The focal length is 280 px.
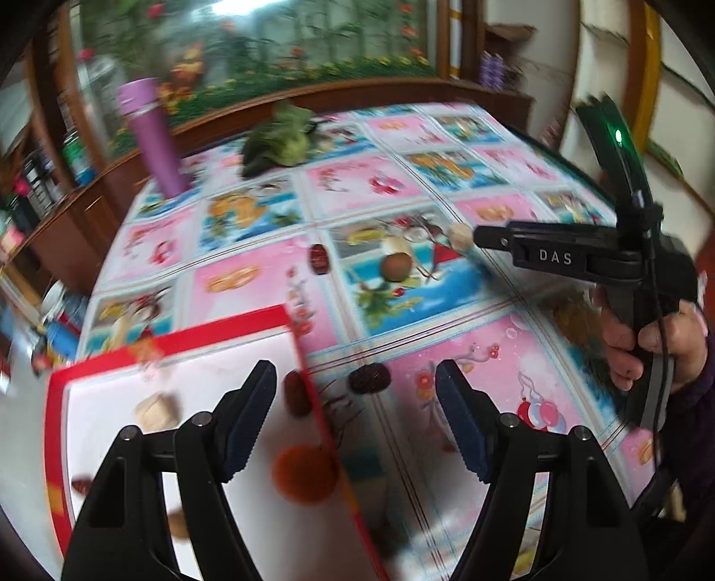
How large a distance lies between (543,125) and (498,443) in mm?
1825

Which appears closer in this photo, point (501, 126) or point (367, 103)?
point (501, 126)

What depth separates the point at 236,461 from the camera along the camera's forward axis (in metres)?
0.066

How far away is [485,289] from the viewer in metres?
0.211

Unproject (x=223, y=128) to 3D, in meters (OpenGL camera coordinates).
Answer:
(-0.557, 0.707, -0.916)

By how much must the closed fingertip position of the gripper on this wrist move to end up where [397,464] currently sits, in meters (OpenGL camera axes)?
(0.025, -0.064, -0.006)

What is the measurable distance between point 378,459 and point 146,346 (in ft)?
0.575

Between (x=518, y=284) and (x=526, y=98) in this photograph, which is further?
(x=526, y=98)

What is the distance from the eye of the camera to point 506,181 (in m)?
0.323

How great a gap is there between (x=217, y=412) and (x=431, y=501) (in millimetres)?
127

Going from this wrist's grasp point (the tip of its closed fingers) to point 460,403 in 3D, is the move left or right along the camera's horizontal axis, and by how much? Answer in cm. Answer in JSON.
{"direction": "right", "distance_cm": 3.6}

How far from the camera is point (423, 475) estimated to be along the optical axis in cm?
13.1

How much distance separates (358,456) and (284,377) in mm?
67

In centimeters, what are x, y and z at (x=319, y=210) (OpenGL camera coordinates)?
(-3.8, 9.2, -28.9)

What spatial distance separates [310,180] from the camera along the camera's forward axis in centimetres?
33.5

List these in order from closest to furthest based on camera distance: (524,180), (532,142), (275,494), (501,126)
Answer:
1. (275,494)
2. (524,180)
3. (532,142)
4. (501,126)

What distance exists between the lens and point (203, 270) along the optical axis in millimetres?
246

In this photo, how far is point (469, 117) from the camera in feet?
1.561

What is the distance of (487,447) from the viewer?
0.063m

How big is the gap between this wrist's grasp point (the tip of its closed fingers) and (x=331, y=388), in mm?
50

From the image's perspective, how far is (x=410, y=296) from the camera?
212 mm

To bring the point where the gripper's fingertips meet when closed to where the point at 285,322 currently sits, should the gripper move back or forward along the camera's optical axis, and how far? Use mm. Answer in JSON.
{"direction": "forward", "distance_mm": 57}

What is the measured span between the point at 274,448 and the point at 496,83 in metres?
1.705

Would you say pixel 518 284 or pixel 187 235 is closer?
pixel 518 284

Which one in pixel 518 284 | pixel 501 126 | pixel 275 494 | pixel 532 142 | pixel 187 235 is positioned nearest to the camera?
pixel 275 494

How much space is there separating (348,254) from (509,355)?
0.159 m

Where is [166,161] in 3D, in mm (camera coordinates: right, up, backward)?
(-298, 211, -320)
